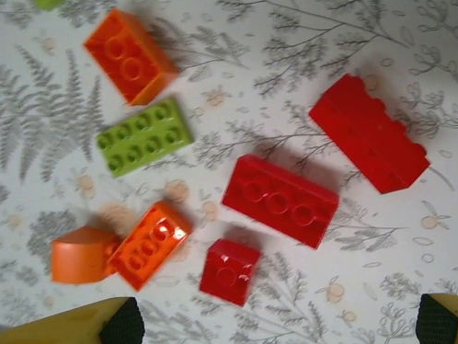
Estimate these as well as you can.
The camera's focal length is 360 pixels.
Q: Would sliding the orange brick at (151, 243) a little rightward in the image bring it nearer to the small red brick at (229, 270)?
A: yes
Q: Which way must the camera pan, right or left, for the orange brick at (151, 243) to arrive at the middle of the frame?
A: left
